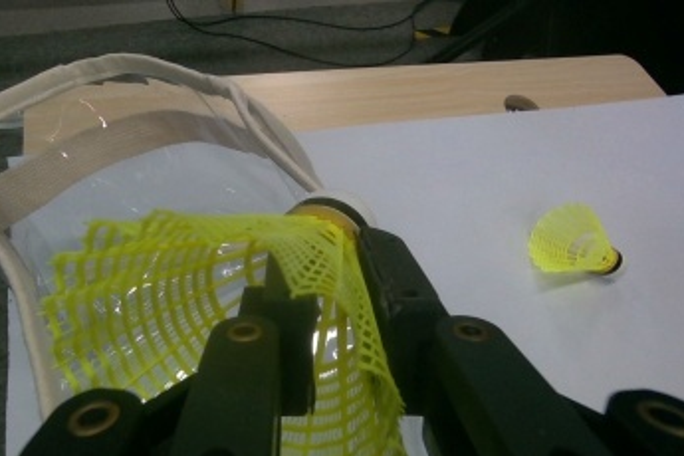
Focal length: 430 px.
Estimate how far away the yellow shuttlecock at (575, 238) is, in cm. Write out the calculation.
Actual size ≈ 5.9 cm
Endpoints: (574, 269), (577, 202)
Size in pixels = √((577 - 574)² + (269 - 202)²) = 67 px
Depth = focal length · actual size / size in pixels = 430 · 5.9 / 67 = 37.9 cm
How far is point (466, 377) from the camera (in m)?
0.061
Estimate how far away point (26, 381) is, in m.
0.285
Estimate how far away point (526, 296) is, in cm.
37.6
